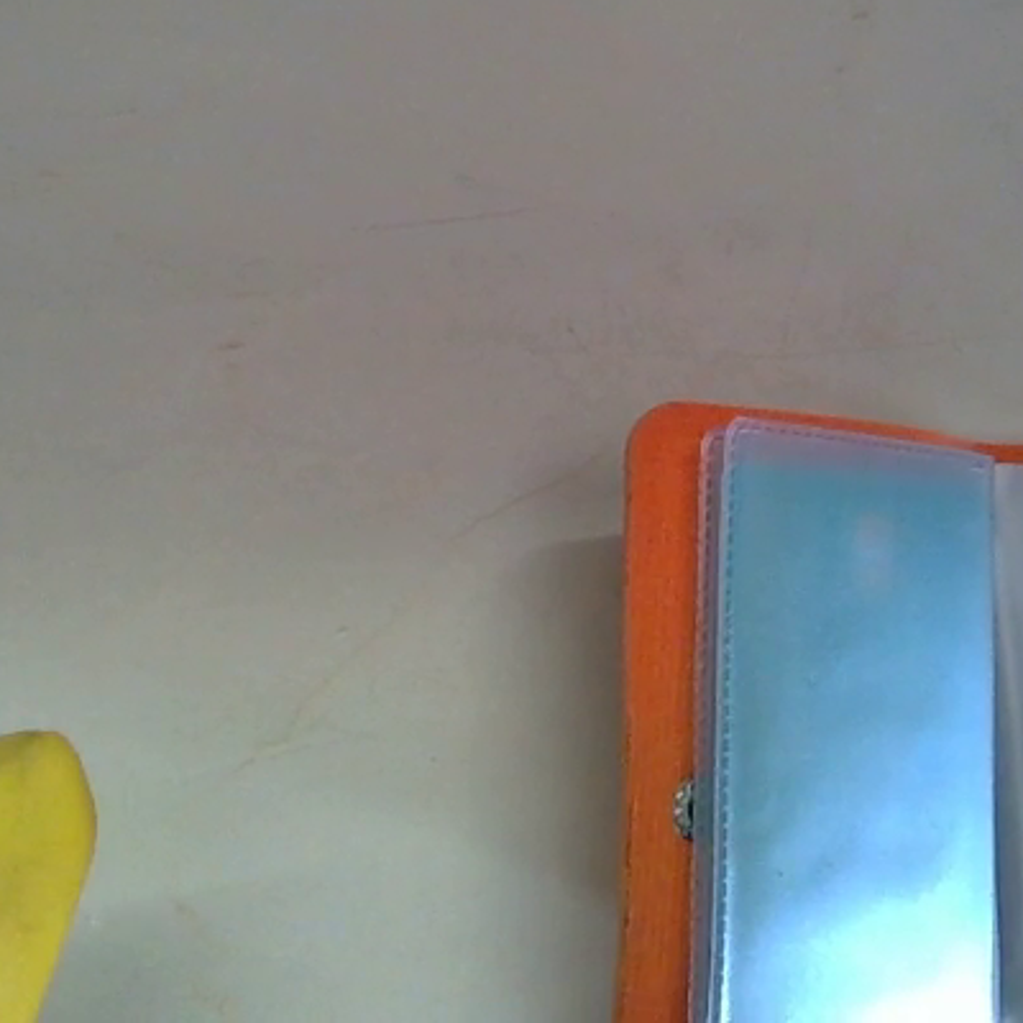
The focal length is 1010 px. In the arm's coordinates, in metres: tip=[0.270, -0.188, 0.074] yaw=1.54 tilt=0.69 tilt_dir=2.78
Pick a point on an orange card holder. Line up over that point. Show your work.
Orange card holder: at (653, 640)
Spot straight below the gripper: (486, 717)
Error right in the picture ≈ 0.016 m
Error up in the picture ≈ 0.011 m
Picture right, in the arm's axes = (cos(yaw), sin(yaw)) = (cos(1.54), sin(1.54)) = (0.031, 1.000)
Picture up, in the arm's axes = (-sin(yaw), cos(yaw)) = (-1.000, 0.031)
Move = error right · picture right + error up · picture up = 0.016 · (0.031, 1.000) + 0.011 · (-1.000, 0.031) = (-0.011, 0.016) m
New position = tip + move = (0.270, -0.188) + (-0.011, 0.016) = (0.259, -0.172) m
Length of the move = √((-0.011)² + 0.016²) = 0.019 m
Lined up already (within 0.02 m)? 0.019 < 0.02, so yes
